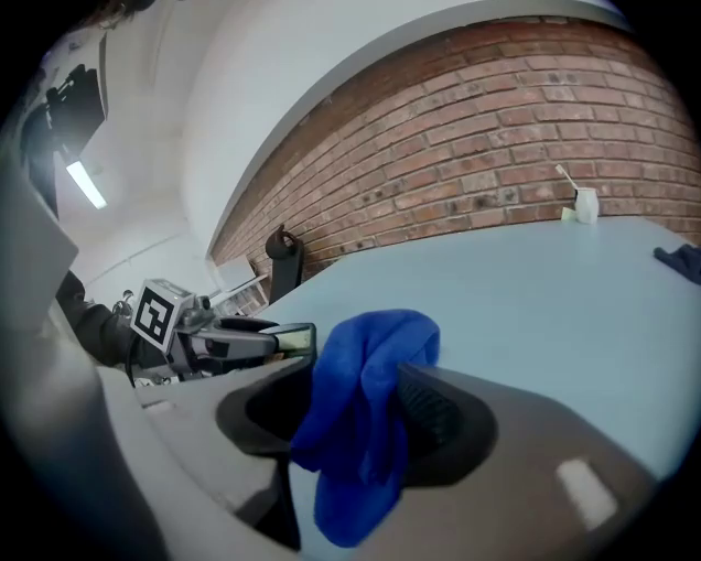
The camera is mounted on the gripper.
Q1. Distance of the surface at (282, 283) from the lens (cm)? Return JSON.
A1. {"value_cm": 93.1}

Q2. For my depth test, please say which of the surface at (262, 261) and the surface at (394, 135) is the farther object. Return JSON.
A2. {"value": "surface at (262, 261)"}

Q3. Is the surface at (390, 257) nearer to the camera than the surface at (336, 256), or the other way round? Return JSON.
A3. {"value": "surface at (390, 257)"}

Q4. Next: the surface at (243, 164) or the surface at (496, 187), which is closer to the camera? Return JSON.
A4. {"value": "surface at (496, 187)"}

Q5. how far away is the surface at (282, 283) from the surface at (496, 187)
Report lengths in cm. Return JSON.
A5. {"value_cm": 105.2}

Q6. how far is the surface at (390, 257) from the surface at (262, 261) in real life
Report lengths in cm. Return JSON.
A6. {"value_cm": 131.3}

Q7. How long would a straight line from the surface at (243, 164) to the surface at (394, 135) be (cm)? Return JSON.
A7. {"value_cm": 85.6}

